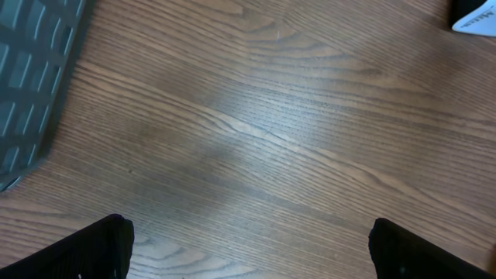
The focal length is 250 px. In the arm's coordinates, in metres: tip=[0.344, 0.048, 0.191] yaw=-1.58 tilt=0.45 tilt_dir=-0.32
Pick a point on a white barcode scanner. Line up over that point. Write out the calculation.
White barcode scanner: at (473, 16)
Going straight down, the gripper lands at: (223, 164)
Gap right in the picture ~ 0.287 m
Gap up in the picture ~ 0.177 m
Picture right, in the arm's axes = (cos(yaw), sin(yaw)) = (cos(-1.58), sin(-1.58)) = (-0.009, -1.000)
Picture up, in the arm's axes = (-sin(yaw), cos(yaw)) = (1.000, -0.009)
Move = gap right * picture right + gap up * picture up = 0.287 * (-0.009, -1.000) + 0.177 * (1.000, -0.009) = (0.174, -0.289) m
Target = tip + move = (0.344, 0.048) + (0.174, -0.289) = (0.518, -0.241) m
Distance to move = sqrt(0.174**2 + (-0.289)**2) = 0.337 m
Already lined up (within 0.02 m)? 0.337 >= 0.02, so no
